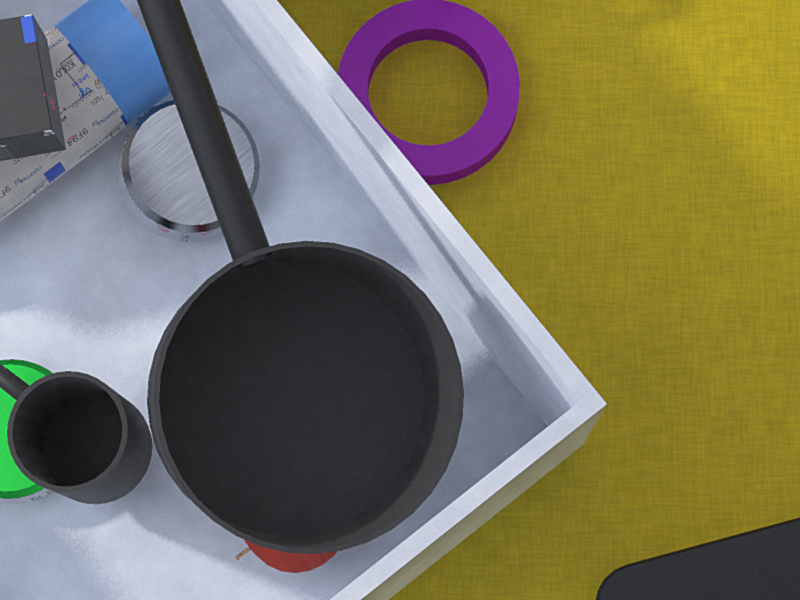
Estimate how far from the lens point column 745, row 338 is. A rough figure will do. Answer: 1.4 meters
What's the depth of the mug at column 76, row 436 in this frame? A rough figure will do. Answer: 1.4 meters
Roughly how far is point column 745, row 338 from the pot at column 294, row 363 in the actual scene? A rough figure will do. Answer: 0.3 meters
